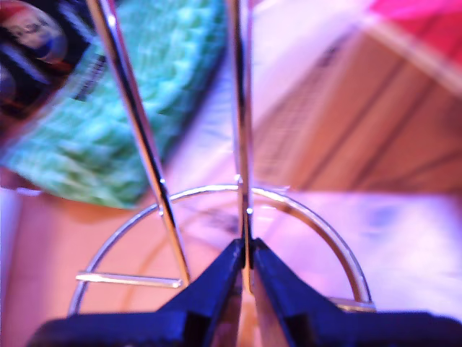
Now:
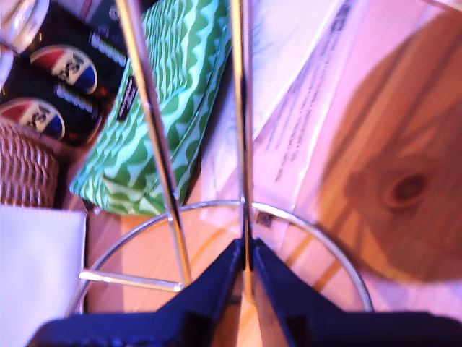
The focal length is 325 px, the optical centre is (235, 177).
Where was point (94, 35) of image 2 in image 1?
[66, 2]
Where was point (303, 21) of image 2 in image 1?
[291, 48]
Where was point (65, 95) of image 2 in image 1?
[15, 57]
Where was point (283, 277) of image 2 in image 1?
on the gripper
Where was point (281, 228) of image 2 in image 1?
hidden
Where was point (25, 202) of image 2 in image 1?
out of view
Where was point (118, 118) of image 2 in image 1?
[74, 95]
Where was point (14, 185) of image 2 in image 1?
out of view
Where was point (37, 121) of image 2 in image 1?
out of view
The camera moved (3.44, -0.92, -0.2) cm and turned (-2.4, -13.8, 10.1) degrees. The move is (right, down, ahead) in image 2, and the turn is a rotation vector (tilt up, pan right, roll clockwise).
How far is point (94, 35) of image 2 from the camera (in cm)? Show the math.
Match in image 1: (66, 2)
Lens distortion: small
Corrected for the turn = (66, 2) rotated by (2.4, 13.8, -10.1) degrees = (127, 26)
Parallax in x = 127 - 94 = 33 px
Pixels from centre = 127 - 235 = -108 px
Depth = (focal length * move right - pixels from centre * move ahead) / parallax = (325 * 3.44 - (-108) * (-0.2)) / 33 = (1118 - 21.6) / 33 = 1096.4 / 33 = 33.2 cm
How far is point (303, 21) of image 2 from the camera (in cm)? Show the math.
Match in image 1: (291, 48)
Lens distortion: small
Corrected for the turn = (291, 48) rotated by (2.4, 13.8, -10.1) degrees = (351, 7)
Parallax in x = 351 - 303 = 48 px
Pixels from centre = 351 - 235 = 116 px
Depth = (focal length * move right - pixels from centre * move ahead) / parallax = (325 * 3.44 - 116 * (-0.2)) / 48 = (1118 - (-23.2)) / 48 = 1141.2 / 48 = 23.8 cm
